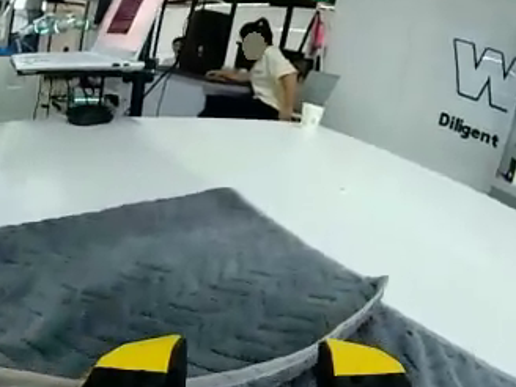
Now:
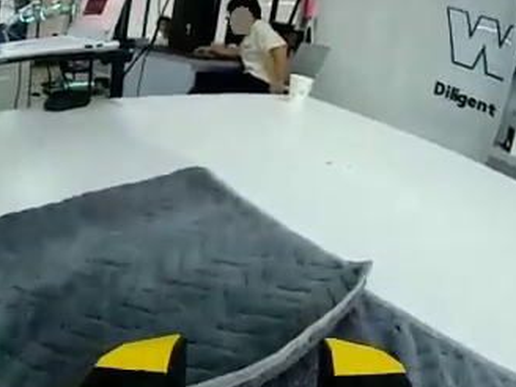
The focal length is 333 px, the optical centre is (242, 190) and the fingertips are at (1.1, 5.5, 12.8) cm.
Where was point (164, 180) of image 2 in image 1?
[196, 197]
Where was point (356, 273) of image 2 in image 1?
[373, 287]
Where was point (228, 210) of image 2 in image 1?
[258, 227]
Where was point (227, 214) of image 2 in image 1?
[257, 231]
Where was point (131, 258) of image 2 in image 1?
[176, 265]
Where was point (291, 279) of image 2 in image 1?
[319, 289]
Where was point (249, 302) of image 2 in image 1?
[284, 307]
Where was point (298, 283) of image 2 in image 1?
[325, 293]
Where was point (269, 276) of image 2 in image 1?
[299, 285]
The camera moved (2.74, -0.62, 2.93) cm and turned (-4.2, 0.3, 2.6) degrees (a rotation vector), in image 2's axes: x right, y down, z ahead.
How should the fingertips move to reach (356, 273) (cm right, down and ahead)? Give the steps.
In image 1: (373, 287)
Lens distortion: too large to triangulate
Depth by eye ≈ 24.1 cm
Right of the camera ≈ 8.8 cm
Down from the camera ≈ 6.5 cm
From the fingertips = (right, down, depth) - fingertips = (8.8, 6.5, 24.1) - (1.1, 5.5, 12.8) = (7.7, 1.0, 11.3) cm
Between the fingers? no
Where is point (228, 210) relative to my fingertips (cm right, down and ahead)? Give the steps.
In image 1: (258, 227)
Lens distortion: small
With the camera's turn undone = (258, 227) rotated by (4.2, -0.3, -2.6) degrees = (257, 202)
Disparity in x = 257 - 228 = 29 px
Pixels from centre = 257 - 242 = 15 px
Depth = (focal length · move right - pixels from centre · move ahead) / disparity = (333 · 2.74 - 15 · 2.93) / 29 = (912.42 - 43.95) / 29 = 868.47 / 29 = 29.9 cm
Right of the camera = (x - centre x) · depth / focal length = (228 - 242) · 29.9 / 333 = -1.3 cm
Down from the camera = (y - centre y) · depth / focal length = (210 - 190) · 29.9 / 333 = 1.8 cm
From the fingertips = (right, down, depth) - fingertips = (-1.3, 1.8, 29.9) - (1.1, 5.5, 12.8) = (-2.4, -3.7, 17.1) cm
Between the fingers? no
